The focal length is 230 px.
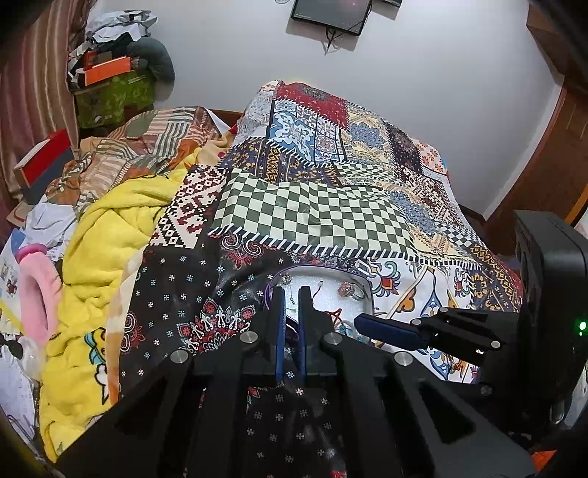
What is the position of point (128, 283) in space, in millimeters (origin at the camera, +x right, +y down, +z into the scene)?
(-180, 51, 192)

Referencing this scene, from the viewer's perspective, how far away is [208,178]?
11.70 inches

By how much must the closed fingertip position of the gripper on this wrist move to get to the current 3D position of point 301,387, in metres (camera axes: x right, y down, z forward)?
(0.006, 0.086, 0.021)

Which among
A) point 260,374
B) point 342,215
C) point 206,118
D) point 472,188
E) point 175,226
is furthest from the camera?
point 472,188

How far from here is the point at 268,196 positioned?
269 millimetres

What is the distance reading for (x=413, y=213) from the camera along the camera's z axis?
352 mm

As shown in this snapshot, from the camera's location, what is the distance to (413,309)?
0.23m

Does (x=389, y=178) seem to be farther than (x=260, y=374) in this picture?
Yes

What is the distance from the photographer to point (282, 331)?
0.277ft

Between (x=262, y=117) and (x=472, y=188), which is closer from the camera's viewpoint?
(x=262, y=117)

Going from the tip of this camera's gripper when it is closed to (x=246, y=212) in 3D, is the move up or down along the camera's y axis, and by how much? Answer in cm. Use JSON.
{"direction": "up", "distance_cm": 6.2}

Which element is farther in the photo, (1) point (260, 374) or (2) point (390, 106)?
(2) point (390, 106)

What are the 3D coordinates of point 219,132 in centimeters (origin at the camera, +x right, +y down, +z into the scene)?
(-29.2, -40.6, 77.7)

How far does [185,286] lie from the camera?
0.19m

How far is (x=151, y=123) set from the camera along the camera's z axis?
2.296 ft

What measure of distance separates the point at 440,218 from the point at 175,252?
0.60m

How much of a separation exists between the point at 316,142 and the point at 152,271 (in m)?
0.49

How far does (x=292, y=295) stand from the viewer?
195mm

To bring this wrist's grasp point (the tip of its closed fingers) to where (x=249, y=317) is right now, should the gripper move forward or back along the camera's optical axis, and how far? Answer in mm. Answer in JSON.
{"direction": "forward", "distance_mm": 64}

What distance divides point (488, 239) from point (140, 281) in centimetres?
240.7

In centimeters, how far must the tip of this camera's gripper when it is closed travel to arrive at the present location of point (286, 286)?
7.0

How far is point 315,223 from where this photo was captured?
0.27 meters

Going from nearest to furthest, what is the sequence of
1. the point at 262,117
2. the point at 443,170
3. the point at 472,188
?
the point at 262,117, the point at 443,170, the point at 472,188

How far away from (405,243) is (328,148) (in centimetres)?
37.5

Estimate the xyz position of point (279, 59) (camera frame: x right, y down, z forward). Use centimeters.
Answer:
(-9.5, -106.6, 105.2)

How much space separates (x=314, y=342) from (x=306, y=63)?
1.47 m

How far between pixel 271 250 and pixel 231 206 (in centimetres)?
6.8
